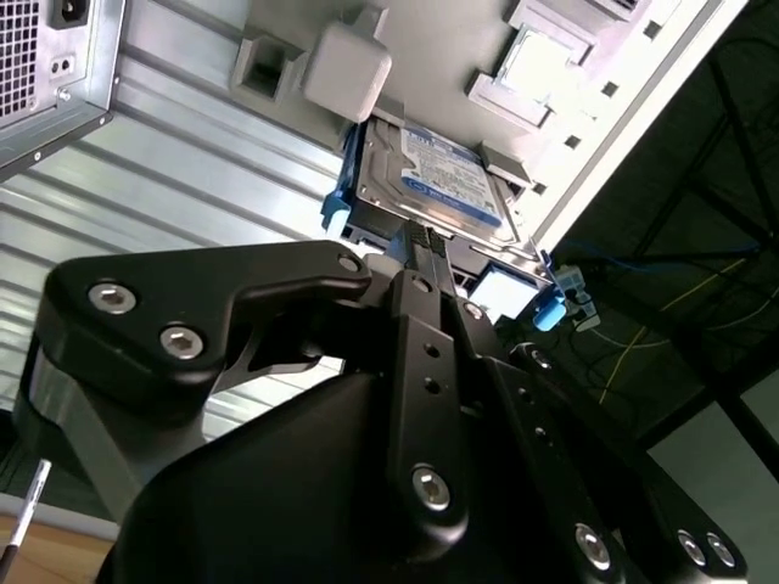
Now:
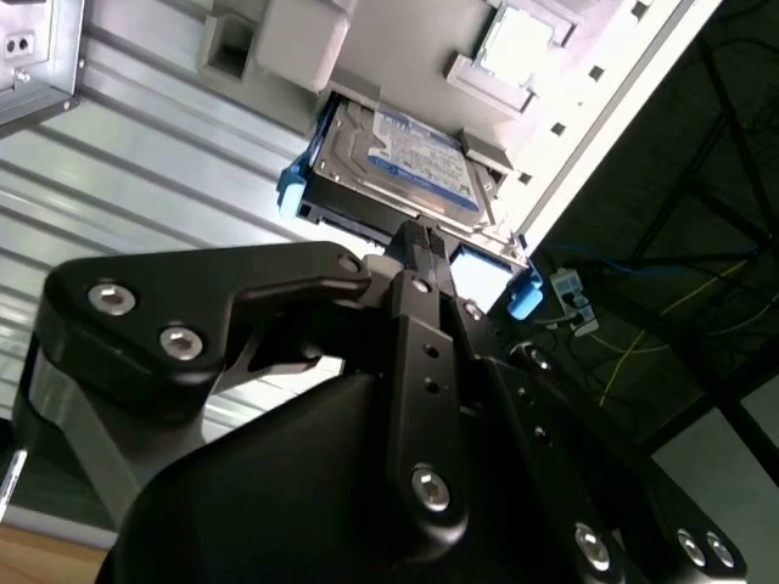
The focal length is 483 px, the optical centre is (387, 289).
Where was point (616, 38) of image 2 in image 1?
[630, 56]
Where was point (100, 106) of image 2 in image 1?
[131, 120]
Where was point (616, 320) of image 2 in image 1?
[617, 316]
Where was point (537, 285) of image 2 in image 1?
[560, 299]
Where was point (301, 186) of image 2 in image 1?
[346, 212]
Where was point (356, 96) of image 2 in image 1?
[383, 114]
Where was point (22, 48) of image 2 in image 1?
[64, 68]
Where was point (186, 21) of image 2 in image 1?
[219, 40]
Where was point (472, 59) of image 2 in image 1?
[493, 77]
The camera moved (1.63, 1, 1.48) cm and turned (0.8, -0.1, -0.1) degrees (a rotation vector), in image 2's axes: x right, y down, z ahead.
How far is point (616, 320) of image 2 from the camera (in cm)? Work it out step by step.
Match in image 1: (617, 316)
Lens distortion: small
Without the rotation = (617, 316) rotated by (-0.8, 0.1, 0.1) degrees = (618, 323)
Shift in y = 323 - 320 = 3 px, too small to triangulate
Depth by eye ≈ 141.5 cm
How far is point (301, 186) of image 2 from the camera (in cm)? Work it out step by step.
Match in image 1: (346, 212)
Lens distortion: small
Without the rotation = (346, 212) rotated by (-0.8, 0.1, 0.1) degrees = (347, 219)
Shift in x = 347 - 301 = 46 px
Pixels from centre = 347 - 387 = -40 px
Depth = (focal length * move right - pixels from centre * move ahead) / shift = (483 * 1.63 - (-40) * 1.48) / 46 = (787.29 - (-59.2)) / 46 = 846.49 / 46 = 18.4 cm
